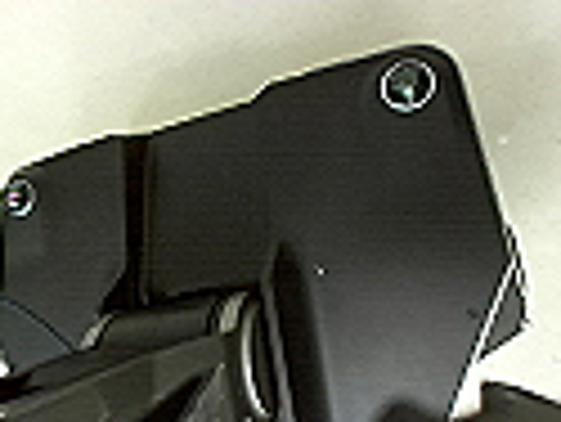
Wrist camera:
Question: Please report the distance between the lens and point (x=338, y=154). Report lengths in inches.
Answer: 17.1

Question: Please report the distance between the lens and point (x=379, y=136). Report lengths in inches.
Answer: 16.7

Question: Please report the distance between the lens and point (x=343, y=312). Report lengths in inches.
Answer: 15.7

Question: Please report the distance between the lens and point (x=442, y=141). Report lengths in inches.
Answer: 16.0

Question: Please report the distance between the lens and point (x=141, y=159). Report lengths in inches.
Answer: 22.2

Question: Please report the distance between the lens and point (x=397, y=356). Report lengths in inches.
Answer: 14.8

